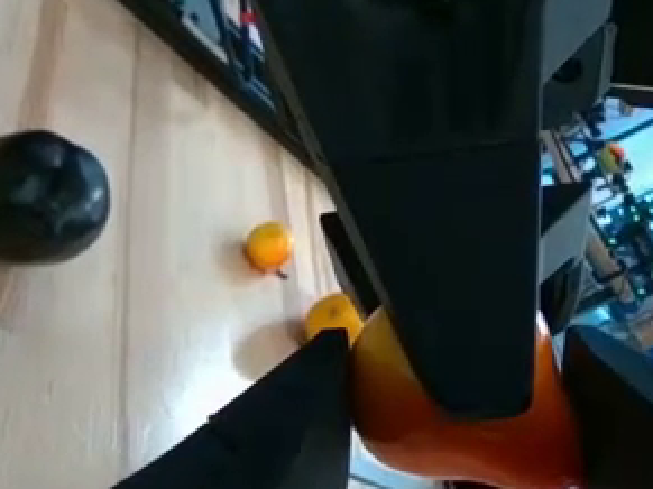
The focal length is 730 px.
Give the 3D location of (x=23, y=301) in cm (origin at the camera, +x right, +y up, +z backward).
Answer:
(-12.8, -2.4, -32.8)

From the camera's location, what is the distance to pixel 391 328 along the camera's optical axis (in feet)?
0.33

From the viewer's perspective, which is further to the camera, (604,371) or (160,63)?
(160,63)

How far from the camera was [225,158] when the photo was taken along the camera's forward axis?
545 mm

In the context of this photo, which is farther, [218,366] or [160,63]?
[160,63]

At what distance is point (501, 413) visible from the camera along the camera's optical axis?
0.275ft

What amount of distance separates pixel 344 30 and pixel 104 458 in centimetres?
27.2

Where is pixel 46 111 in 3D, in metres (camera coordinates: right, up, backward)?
(-0.145, 0.070, -0.398)

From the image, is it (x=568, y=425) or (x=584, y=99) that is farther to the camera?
(x=584, y=99)

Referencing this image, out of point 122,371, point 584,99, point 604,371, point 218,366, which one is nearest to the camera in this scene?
point 604,371

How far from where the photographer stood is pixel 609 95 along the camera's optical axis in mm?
174

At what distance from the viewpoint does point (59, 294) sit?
0.35 metres

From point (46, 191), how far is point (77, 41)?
6.89 inches

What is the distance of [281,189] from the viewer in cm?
60.1

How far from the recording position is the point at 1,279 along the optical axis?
0.32 metres

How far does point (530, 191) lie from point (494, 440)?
1.26 inches

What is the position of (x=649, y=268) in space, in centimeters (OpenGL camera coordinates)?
(177.9, -12.9, -386.4)

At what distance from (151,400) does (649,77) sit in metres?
0.28

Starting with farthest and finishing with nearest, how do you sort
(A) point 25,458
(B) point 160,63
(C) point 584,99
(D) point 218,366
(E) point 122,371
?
(B) point 160,63 > (D) point 218,366 > (E) point 122,371 > (A) point 25,458 > (C) point 584,99

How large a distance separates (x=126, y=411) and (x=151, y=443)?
0.02 m

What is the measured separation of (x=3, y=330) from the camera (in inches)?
12.29

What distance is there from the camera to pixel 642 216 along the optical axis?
3882 mm
